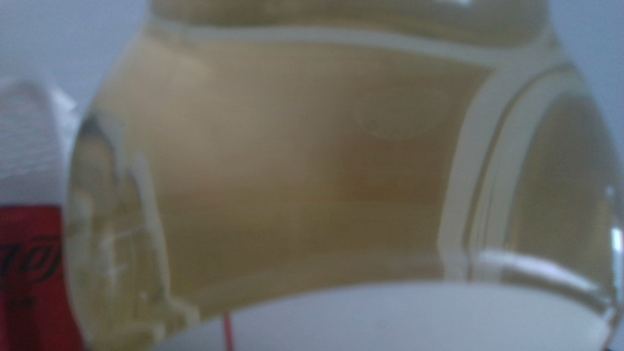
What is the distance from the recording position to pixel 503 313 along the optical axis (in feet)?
0.275

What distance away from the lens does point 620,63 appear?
0.398 m

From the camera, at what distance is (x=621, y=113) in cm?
38.2

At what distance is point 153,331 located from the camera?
8.2 cm

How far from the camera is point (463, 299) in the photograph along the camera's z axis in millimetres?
94

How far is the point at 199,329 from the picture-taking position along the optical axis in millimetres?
102

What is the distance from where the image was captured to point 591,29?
0.409 meters
